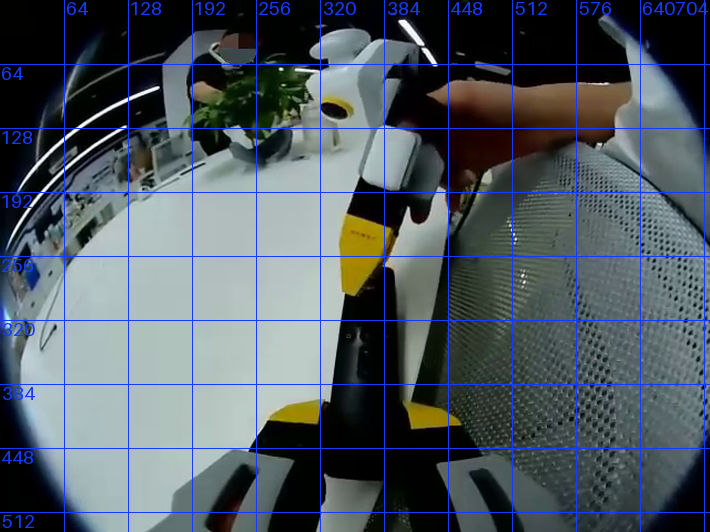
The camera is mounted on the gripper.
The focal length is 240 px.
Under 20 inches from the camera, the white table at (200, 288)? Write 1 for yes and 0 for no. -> 1
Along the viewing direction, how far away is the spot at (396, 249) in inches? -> It's roughly 9.2 inches from the lens.
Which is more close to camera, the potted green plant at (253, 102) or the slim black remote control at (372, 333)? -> It looks like the slim black remote control is nearer.
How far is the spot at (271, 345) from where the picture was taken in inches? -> 6.2 inches, roughly.
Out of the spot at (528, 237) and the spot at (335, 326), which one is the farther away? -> The spot at (335, 326) is the more distant one.
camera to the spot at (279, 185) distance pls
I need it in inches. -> Looks like 14.9 inches.
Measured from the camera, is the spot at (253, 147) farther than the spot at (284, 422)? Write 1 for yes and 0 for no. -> 1
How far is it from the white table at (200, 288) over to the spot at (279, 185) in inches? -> Approximately 10.2 inches.
